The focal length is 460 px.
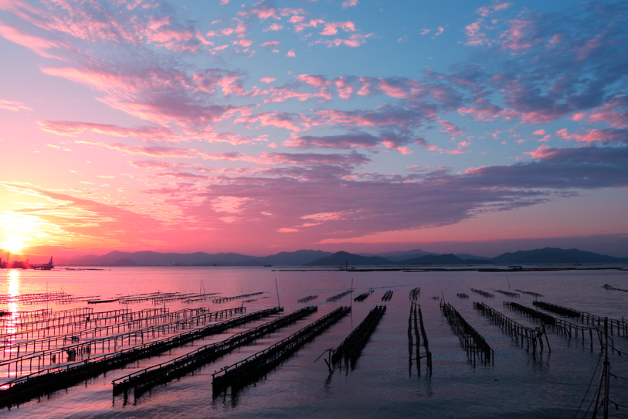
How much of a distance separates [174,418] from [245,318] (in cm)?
4585

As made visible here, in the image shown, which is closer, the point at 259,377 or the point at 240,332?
the point at 259,377

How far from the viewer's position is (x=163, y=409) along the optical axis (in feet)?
97.0

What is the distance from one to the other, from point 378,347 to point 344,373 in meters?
12.9

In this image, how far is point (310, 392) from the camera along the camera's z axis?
3352 centimetres

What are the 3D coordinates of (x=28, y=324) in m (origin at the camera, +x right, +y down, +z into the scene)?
(-44.45, 17.97, 70.24)

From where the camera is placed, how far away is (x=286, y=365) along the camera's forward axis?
42.3 metres

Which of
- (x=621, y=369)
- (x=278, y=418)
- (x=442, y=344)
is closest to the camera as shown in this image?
(x=278, y=418)

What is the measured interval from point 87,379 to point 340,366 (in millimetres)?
20884

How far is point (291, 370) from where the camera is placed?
40.2 meters

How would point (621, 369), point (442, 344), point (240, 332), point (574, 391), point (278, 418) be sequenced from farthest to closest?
1. point (240, 332)
2. point (442, 344)
3. point (621, 369)
4. point (574, 391)
5. point (278, 418)

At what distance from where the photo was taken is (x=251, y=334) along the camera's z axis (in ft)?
190

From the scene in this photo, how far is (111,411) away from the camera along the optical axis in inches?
1141

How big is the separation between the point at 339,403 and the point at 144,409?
41.7 ft

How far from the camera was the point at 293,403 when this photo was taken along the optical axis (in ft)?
102

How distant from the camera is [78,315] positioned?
77890 millimetres

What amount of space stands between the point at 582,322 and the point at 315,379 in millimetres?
45505

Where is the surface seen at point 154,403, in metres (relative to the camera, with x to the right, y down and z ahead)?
(-10.83, 13.11, 30.88)

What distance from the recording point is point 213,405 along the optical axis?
1199 inches

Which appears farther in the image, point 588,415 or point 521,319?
point 521,319

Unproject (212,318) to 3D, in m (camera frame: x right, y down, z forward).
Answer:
(-17.33, 18.60, 77.41)

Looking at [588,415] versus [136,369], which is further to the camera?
[136,369]

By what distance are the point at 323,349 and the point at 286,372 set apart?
10.6 m
